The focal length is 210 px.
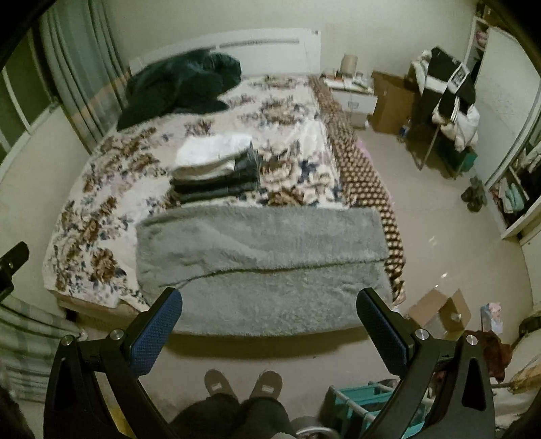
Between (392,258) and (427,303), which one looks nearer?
(392,258)

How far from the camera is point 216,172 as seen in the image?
29.29 inches

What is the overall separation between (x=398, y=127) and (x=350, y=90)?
2.634ft

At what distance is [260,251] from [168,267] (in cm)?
36.0

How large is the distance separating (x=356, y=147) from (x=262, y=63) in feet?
4.937

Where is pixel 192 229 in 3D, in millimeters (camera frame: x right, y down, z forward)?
(-296, 0, 761)

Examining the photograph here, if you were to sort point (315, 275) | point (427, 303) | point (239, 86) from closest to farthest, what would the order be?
1. point (315, 275)
2. point (427, 303)
3. point (239, 86)

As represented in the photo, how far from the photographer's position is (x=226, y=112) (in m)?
1.262

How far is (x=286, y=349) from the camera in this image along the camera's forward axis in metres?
1.079

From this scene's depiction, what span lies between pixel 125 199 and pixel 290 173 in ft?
2.753

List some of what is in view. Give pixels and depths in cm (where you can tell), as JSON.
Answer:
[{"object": "nightstand", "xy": [351, 94], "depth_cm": 159.6}, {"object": "teal rack", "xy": [361, 402]}, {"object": "dark green blanket", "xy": [182, 84], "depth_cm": 115.3}, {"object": "clothes-laden chair", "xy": [446, 111]}]

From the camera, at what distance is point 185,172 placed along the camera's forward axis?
0.730 meters

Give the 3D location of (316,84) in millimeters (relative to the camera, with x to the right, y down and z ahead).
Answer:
(415, -1295, 1510)

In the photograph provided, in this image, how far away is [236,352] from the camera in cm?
107.3

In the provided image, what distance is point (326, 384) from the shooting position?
0.951 m

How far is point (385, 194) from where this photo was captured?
2.834 feet

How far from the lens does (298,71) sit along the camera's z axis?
171.0 cm

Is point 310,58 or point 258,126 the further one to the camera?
point 310,58
